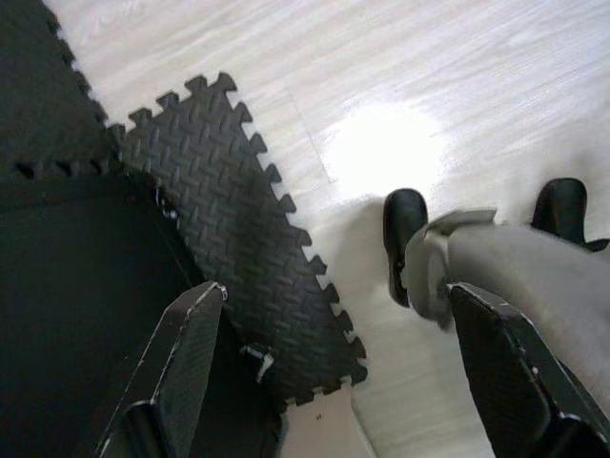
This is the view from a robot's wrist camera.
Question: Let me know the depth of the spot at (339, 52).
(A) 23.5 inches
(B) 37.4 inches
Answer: (A) 23.5 inches

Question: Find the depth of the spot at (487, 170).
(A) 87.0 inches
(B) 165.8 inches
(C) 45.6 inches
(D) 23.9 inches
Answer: (D) 23.9 inches

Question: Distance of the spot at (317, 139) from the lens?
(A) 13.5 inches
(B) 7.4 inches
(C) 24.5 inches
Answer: (C) 24.5 inches

